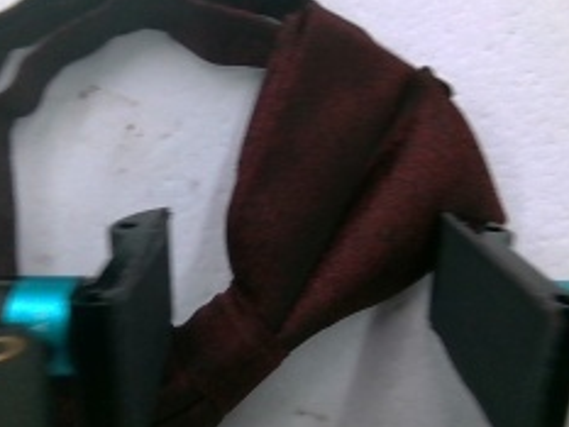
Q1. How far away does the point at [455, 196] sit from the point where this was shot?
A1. ~9.0 centimeters

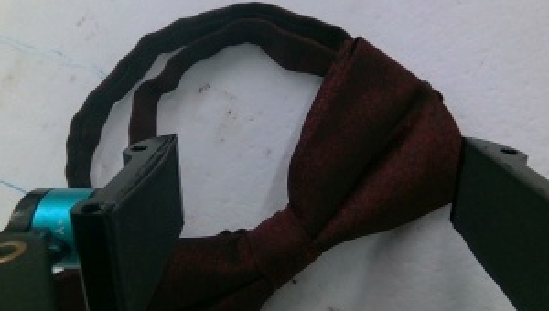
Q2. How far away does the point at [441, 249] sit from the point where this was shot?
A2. ~12.3 centimeters

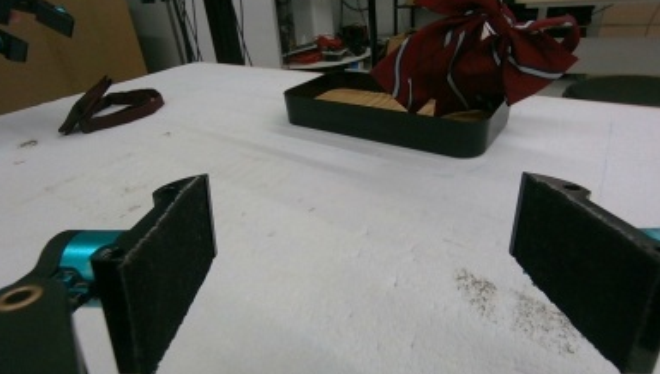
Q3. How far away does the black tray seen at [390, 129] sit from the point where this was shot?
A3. ~30.7 centimeters

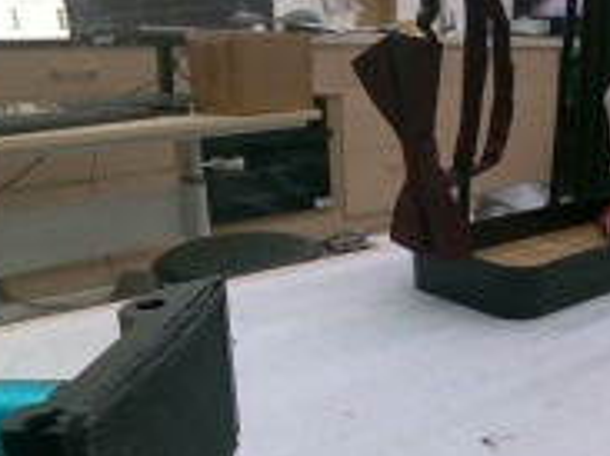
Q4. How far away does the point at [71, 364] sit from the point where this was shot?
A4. ~35.4 centimeters

